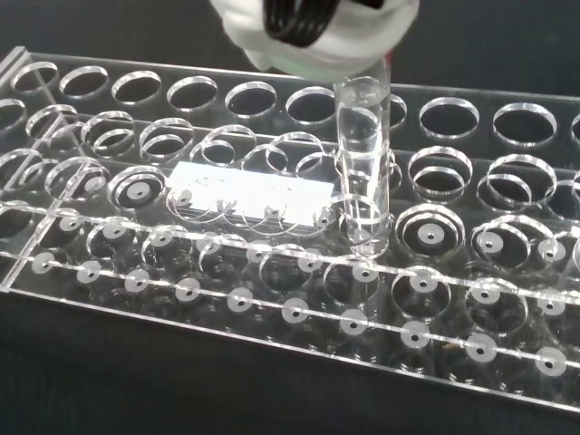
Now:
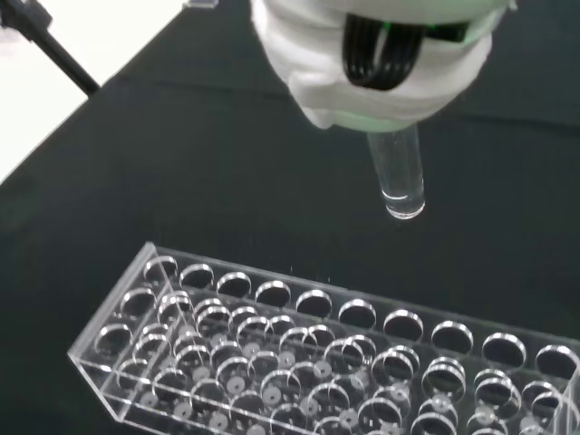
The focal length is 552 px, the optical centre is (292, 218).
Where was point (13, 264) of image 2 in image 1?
out of view
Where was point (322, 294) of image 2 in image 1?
[262, 85]
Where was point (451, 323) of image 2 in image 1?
[446, 100]
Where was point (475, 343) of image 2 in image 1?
[481, 120]
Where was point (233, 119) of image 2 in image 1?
out of view
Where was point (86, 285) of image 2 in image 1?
out of view
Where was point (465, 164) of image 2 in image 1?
out of view
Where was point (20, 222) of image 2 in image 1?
out of view
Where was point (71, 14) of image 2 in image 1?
out of view
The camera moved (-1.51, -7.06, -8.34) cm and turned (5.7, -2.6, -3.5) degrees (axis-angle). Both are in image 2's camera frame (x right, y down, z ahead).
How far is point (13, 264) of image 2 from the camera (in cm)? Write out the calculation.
Match in image 1: out of view, so can't triangulate
Depth: about 43.0 cm
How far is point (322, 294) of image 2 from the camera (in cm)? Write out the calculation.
Match in image 1: (262, 85)
Lens distortion: small
Corrected for the turn = (262, 85) rotated by (-5.7, 2.6, 3.5) degrees = (294, 141)
Disparity in y = 141 - 294 = -153 px
Pixels from centre = 141 - 218 = -77 px
Depth = (focal length * move down - pixels from centre * move ahead) / disparity = (552 * (-7.06) - (-77) * (-8.34)) / (-153) = (-3897.12 - 642.18) / (-153) = -4539.3 / (-153) = 29.7 cm
